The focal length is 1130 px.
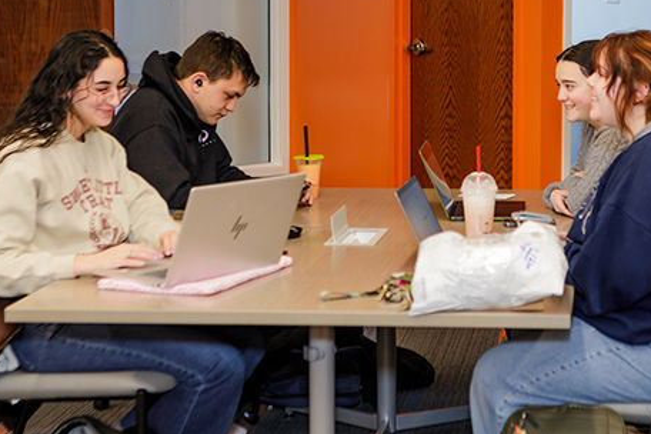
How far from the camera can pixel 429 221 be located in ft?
7.67

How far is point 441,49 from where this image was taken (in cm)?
680

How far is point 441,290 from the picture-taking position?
1.83 m

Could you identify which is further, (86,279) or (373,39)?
(373,39)

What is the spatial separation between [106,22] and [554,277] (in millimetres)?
3854

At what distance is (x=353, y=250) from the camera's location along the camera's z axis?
8.17 feet

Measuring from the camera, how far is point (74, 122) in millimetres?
2470

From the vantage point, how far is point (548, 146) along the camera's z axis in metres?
6.39

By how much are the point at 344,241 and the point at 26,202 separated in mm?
749

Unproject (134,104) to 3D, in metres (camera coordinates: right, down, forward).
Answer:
(-0.52, -0.31, 3.12)

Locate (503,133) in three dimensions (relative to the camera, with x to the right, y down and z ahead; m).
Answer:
(1.08, -0.51, 6.83)

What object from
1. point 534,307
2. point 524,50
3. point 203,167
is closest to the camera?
point 534,307

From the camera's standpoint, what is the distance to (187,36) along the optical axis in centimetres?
559

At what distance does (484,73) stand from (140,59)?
89.7 inches

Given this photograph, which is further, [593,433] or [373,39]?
[373,39]

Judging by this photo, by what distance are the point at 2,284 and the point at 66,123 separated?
477mm

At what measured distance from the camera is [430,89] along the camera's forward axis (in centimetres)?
686

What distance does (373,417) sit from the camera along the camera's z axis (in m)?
3.11

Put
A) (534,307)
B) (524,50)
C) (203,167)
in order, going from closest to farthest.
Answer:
1. (534,307)
2. (203,167)
3. (524,50)

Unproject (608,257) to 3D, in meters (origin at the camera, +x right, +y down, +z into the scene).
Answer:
(0.51, 0.07, 2.01)

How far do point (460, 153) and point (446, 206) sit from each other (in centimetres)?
392

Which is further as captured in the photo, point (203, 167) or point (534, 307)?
point (203, 167)

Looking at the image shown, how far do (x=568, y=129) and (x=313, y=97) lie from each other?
4.94 ft
